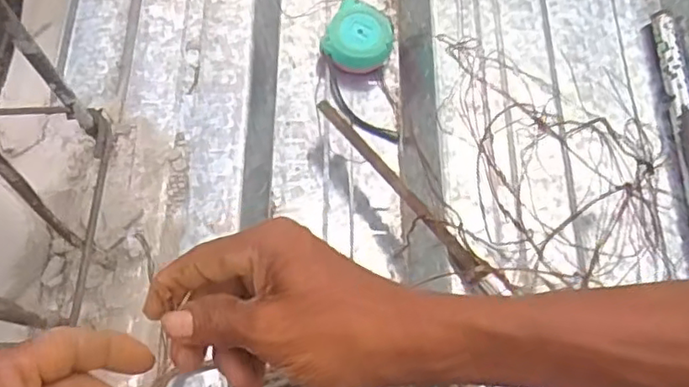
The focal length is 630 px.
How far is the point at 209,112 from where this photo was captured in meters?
0.658

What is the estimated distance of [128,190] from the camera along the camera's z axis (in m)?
0.611

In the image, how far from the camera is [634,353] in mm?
264

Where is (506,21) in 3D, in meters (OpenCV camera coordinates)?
(0.189, -0.202, 0.743)

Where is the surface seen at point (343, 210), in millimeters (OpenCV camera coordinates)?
(-1, 19, 682)

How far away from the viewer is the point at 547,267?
59.7 centimetres

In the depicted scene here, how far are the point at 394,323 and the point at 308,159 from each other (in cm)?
44.9

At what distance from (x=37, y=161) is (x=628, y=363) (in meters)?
0.605

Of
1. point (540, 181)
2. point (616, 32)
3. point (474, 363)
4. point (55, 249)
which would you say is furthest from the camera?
point (616, 32)

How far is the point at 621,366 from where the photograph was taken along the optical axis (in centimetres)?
26.6

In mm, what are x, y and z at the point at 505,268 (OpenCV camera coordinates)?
(149, 70, 594)

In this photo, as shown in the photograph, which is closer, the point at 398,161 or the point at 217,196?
the point at 217,196

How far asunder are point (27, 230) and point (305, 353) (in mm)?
378

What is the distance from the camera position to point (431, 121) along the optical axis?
2.262 feet

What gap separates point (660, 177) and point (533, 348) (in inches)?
21.99

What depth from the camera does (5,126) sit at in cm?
67.4

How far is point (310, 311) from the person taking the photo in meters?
0.268

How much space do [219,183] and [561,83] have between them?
423mm

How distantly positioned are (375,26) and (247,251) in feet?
1.652

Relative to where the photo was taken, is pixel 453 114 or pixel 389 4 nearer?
pixel 453 114

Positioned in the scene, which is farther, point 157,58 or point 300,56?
point 300,56

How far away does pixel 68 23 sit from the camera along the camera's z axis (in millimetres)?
746

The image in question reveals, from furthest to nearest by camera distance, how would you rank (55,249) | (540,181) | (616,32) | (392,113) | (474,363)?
(616,32) → (392,113) → (540,181) → (55,249) → (474,363)
